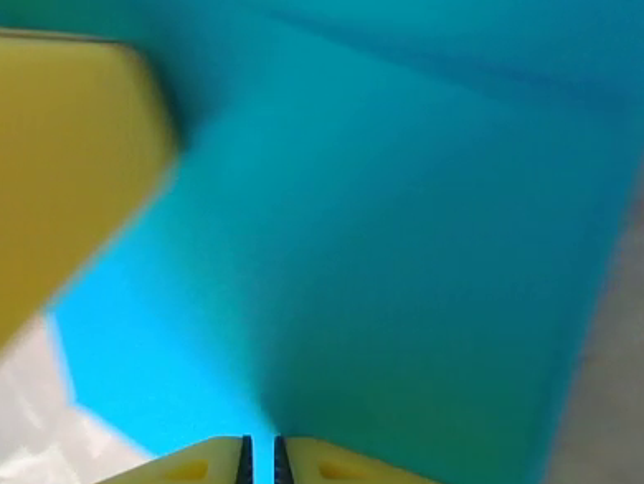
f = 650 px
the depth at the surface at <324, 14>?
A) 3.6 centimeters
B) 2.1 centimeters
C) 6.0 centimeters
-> C) 6.0 centimeters
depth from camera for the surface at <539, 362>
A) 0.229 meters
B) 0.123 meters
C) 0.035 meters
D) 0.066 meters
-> D) 0.066 meters
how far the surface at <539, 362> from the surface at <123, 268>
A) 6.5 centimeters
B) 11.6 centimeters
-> A) 6.5 centimeters
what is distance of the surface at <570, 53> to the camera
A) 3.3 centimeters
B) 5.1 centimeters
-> B) 5.1 centimeters
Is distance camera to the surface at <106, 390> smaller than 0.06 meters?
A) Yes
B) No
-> B) No
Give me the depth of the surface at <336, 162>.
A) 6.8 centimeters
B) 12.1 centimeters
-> A) 6.8 centimeters
